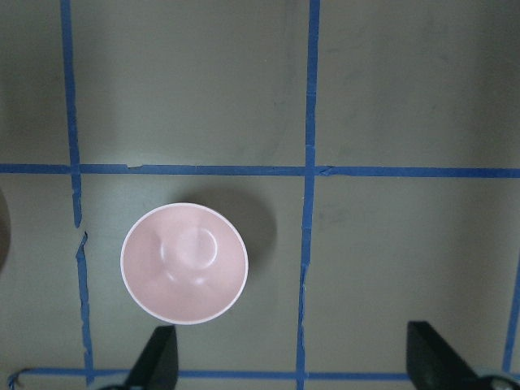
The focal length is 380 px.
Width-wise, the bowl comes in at 12.0 cm.
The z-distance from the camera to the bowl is 40.7 cm.
